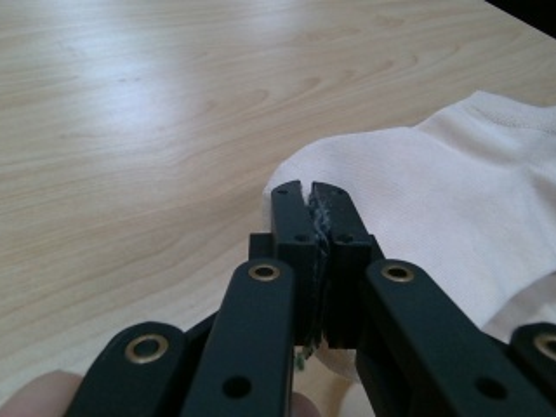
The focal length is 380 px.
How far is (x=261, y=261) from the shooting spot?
0.262 ft

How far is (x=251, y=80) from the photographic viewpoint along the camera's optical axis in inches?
11.18

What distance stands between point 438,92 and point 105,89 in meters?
0.262

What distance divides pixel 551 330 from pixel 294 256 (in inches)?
1.86

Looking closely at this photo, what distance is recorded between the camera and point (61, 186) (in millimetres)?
193

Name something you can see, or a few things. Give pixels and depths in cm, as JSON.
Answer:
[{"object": "cloth", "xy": [457, 190], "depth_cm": 16.0}]

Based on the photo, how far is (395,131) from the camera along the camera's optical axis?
0.167 metres

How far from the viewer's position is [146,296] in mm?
164

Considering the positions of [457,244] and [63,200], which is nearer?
[457,244]

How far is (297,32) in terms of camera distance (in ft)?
1.146

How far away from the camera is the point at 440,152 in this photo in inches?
6.63

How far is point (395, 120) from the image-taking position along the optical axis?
28.2 centimetres

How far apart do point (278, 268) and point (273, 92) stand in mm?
224

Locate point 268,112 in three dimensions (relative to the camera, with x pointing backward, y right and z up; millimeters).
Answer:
(-264, -7, 67)

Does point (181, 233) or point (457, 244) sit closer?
point (457, 244)

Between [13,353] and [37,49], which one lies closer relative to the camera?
[13,353]

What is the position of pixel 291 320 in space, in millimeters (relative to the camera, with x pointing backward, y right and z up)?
(-64, 2, -19)

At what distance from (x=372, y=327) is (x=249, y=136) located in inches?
7.31
